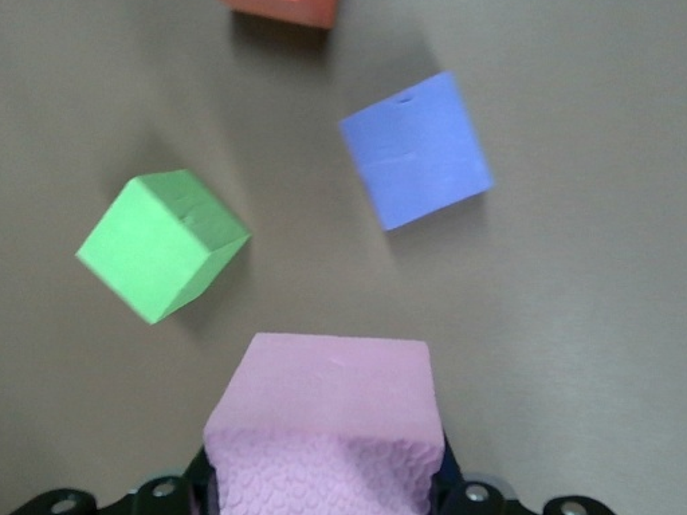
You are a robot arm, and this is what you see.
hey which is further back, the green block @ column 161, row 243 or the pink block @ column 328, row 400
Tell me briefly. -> The green block is the more distant one.
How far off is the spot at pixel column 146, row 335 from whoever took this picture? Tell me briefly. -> I'd say 15 in.
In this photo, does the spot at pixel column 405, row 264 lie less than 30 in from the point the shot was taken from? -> Yep
